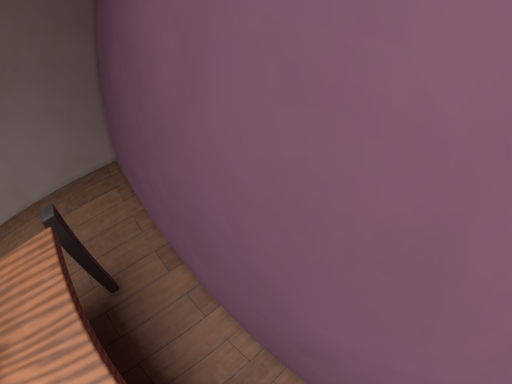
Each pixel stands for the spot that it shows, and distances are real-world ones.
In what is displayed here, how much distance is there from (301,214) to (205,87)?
0.872 feet

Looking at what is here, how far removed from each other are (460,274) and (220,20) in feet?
1.519

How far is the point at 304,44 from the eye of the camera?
0.620ft

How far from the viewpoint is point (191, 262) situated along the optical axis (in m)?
0.978

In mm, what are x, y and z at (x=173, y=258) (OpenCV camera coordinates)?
(-472, 380, 1126)

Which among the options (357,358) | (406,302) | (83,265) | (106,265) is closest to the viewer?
(406,302)

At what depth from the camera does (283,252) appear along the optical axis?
1.263ft

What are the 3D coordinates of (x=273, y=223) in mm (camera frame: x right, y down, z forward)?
(30, 54, 368)

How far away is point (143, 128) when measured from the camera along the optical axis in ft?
2.188

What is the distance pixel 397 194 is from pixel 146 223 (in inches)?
53.66

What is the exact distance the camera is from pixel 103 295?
0.860m

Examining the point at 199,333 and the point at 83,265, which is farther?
the point at 199,333

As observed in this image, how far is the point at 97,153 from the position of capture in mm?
1381

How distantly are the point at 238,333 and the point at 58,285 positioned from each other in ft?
2.846

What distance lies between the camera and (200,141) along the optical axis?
422 millimetres

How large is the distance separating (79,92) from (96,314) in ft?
4.519

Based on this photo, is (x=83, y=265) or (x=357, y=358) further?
(x=83, y=265)

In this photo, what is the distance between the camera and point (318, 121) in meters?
0.225

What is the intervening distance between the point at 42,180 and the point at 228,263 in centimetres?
165.0

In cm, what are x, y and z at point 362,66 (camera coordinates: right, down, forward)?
(10.1, -11.9, 16.1)

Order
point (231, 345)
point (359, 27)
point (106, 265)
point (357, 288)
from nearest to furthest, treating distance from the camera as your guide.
1. point (359, 27)
2. point (357, 288)
3. point (231, 345)
4. point (106, 265)

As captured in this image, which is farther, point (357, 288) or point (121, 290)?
point (121, 290)

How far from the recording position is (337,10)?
0.476 ft
